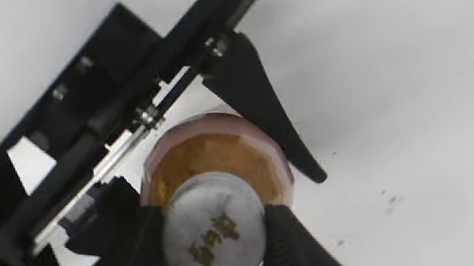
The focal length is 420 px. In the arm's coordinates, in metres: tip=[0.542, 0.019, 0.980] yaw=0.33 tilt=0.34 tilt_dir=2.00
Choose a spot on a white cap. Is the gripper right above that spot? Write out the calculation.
White cap: at (213, 230)
Where the gripper would land: (215, 237)
Offset right in the picture ≈ 0.000 m
Offset up in the picture ≈ 0.007 m
Picture right, in the arm's axes = (cos(yaw), sin(yaw)) = (cos(0.33), sin(0.33)) = (0.946, 0.324)
Picture up, in the arm's axes = (-sin(yaw), cos(yaw)) = (-0.324, 0.946)
Move = offset right × picture right + offset up × picture up = 0.000 × (0.946, 0.324) + 0.007 × (-0.324, 0.946) = (-0.002, 0.007) m
Target = tip + move = (0.542, 0.019) + (-0.002, 0.007) = (0.540, 0.026) m
Distance to move = √((-0.002)² + 0.007²) = 0.007 m
Lined up (within 0.02 m)? 0.007 < 0.02, so yes
